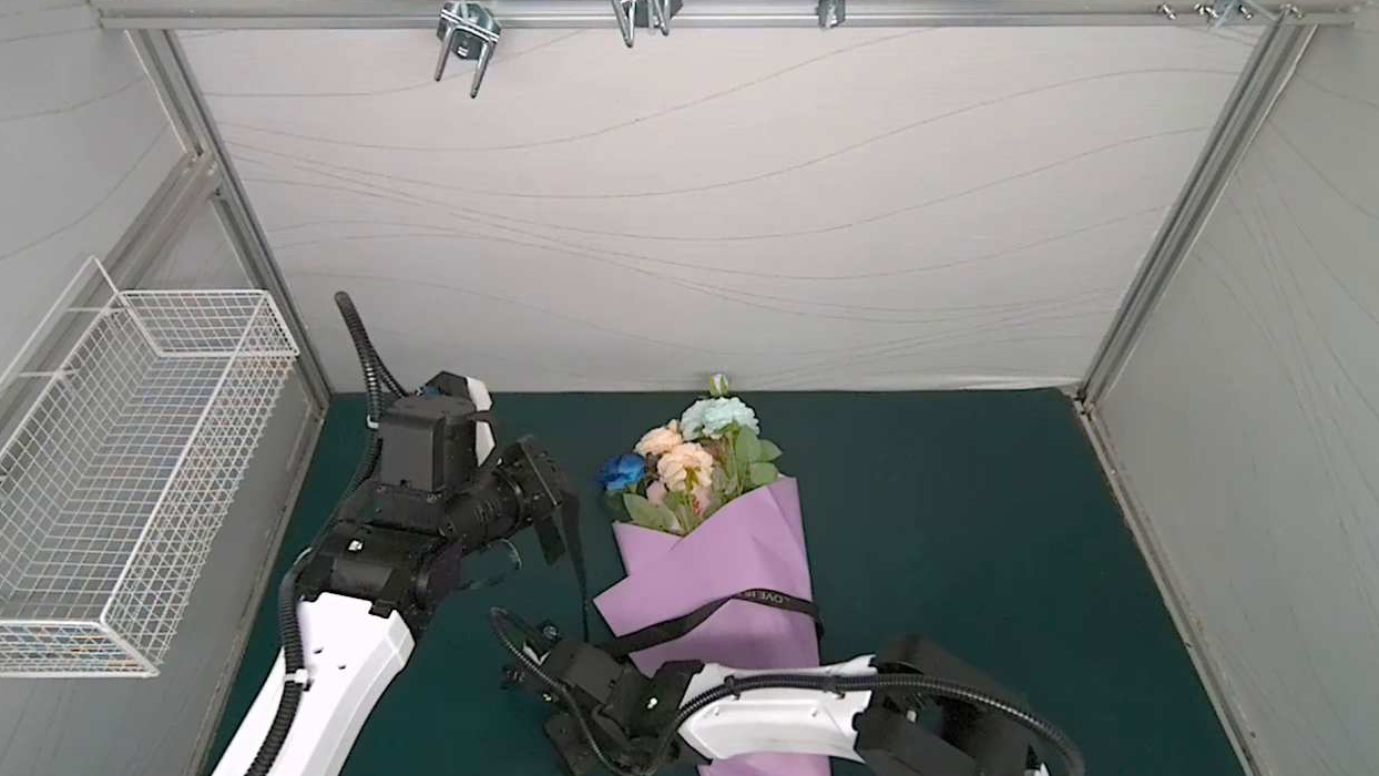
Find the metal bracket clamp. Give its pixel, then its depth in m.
(831, 4), 0.798 m
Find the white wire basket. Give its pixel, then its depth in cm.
(124, 473), 72.7 cm
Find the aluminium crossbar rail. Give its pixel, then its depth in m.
(119, 6), 0.789 m
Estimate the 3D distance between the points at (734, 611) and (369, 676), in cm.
53.4
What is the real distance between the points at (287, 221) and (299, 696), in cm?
78.7
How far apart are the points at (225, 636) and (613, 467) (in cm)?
53.5
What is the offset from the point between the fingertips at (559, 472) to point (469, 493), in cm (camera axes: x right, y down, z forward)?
-4.6, 1.5, -15.2
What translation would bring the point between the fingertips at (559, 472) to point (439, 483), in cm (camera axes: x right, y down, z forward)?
-5.3, 0.6, -20.7
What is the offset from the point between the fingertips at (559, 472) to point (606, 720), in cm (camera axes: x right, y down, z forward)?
5.2, 21.4, -7.0
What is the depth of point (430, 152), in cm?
96.7
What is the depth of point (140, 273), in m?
0.799
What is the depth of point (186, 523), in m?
0.644
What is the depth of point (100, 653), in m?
0.580
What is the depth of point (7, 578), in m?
0.642
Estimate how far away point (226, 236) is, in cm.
101.7
